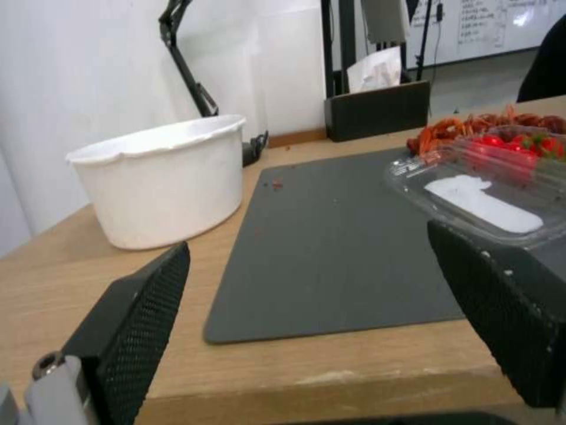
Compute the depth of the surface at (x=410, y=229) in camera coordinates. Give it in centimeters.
29.0 centimeters

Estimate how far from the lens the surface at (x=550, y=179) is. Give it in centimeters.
29.0 centimeters

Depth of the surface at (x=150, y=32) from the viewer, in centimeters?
72.2 centimeters

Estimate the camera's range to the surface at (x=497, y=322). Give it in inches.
3.2 inches

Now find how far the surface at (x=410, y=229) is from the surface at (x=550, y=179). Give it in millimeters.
149 millimeters

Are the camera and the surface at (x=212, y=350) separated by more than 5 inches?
yes

